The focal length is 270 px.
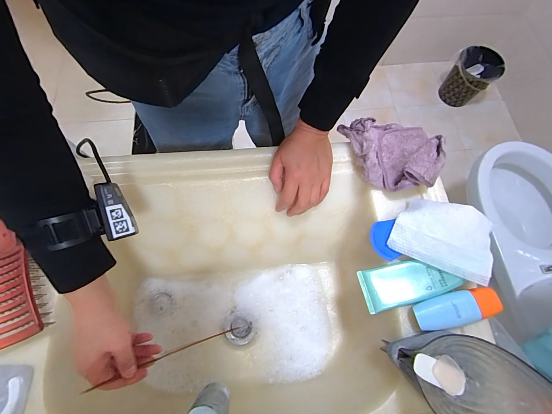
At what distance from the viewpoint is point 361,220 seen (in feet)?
1.506

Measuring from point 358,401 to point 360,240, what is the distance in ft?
0.772

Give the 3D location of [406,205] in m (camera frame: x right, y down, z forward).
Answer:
(0.208, -0.002, 0.425)

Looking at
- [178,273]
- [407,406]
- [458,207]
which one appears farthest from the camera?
[178,273]

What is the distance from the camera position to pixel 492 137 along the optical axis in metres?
1.316

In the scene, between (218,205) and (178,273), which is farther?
(178,273)

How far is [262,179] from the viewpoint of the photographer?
0.440 m

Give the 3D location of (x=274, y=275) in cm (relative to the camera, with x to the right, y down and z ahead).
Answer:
(-0.3, 13.5, 52.0)

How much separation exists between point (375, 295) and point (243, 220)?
0.794 feet

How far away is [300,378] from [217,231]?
11.41 inches

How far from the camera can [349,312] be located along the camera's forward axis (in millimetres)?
488

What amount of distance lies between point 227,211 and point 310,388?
326 mm

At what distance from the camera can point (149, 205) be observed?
0.439m

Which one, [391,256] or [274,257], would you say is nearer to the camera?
[391,256]

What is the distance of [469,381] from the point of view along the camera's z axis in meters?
0.298

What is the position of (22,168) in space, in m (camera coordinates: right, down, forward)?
(-0.262, -0.040, 0.275)

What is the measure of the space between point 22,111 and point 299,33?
1.132 feet

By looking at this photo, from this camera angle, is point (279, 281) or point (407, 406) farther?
point (279, 281)

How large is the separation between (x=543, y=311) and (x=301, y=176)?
2.727 feet

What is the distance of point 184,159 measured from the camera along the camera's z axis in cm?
43.1

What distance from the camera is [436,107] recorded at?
1573 mm

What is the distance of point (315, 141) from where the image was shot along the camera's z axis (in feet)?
1.349

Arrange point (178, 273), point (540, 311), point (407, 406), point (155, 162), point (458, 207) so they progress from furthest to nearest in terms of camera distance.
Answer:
point (540, 311), point (178, 273), point (155, 162), point (458, 207), point (407, 406)
